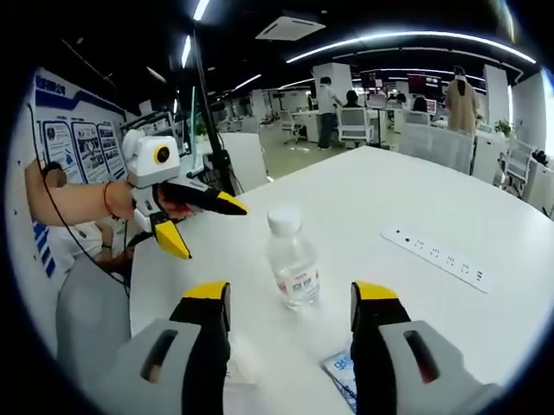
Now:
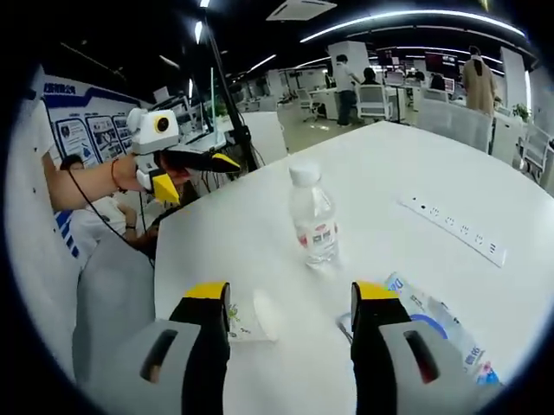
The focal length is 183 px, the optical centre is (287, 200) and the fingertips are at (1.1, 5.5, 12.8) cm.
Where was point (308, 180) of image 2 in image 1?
[288, 229]
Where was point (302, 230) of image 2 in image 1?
[281, 278]
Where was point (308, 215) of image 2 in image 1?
[288, 264]
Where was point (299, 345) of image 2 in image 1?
[281, 387]
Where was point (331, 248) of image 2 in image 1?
[313, 292]
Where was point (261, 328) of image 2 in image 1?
[241, 372]
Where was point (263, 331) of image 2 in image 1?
[243, 374]
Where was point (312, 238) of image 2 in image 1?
[292, 286]
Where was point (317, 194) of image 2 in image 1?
[297, 244]
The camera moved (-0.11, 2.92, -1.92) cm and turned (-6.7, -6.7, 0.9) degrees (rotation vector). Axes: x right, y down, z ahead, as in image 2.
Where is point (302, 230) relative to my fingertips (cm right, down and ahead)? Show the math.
Match in image 1: (281, 278)
Lens distortion: too large to triangulate
Depth: about 22.1 cm
Right of the camera = (x - centre x) * depth / focal length = (302 - 287) * 22.1 / 183 = 1.8 cm
Down from the camera = (y - centre y) * depth / focal length = (230 - 200) * 22.1 / 183 = 3.6 cm
Offset = (right, down, depth) - fingertips = (1.8, 3.6, 22.1) - (1.1, 5.5, 12.8) = (0.7, -1.9, 9.3) cm
Between the fingers? no
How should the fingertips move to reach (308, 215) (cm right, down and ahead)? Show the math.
Match in image 1: (288, 264)
Lens distortion: too large to triangulate
Depth: about 20.7 cm
Right of the camera = (x - centre x) * depth / focal length = (308 - 287) * 20.7 / 183 = 2.4 cm
Down from the camera = (y - centre y) * depth / focal length = (215 - 200) * 20.7 / 183 = 1.7 cm
Offset = (right, down, depth) - fingertips = (2.4, 1.7, 20.7) - (1.1, 5.5, 12.8) = (1.3, -3.8, 7.9) cm
Between the fingers? no
